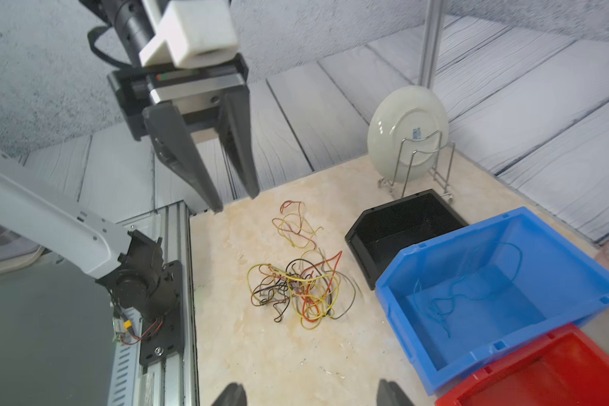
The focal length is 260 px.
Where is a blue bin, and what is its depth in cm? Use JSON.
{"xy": [475, 290], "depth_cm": 42.3}
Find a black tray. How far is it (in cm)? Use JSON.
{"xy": [398, 224], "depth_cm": 50.4}
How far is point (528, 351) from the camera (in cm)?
29.2
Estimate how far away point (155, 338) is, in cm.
44.2
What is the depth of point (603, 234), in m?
0.444
